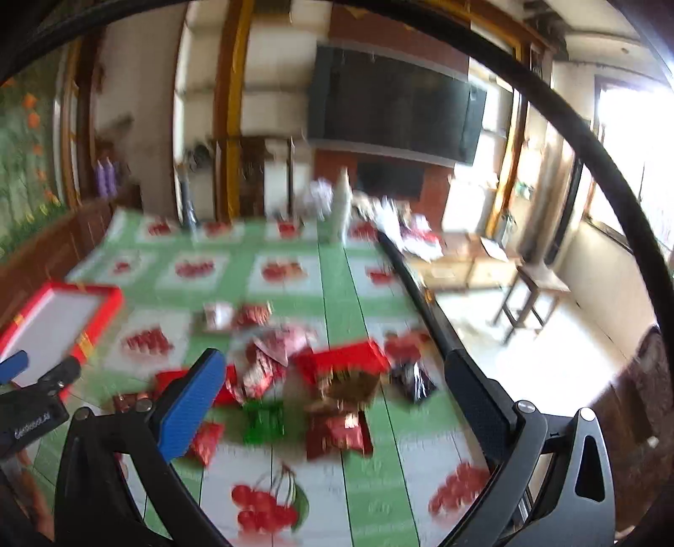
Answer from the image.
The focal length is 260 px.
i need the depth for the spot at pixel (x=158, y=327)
About 12.6 in
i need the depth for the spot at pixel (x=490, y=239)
About 78.7 in
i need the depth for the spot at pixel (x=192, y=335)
About 12.7 in
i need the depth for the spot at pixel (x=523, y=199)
About 72.3 in
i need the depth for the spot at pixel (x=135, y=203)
About 52.9 in
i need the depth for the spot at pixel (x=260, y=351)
About 11.9 in
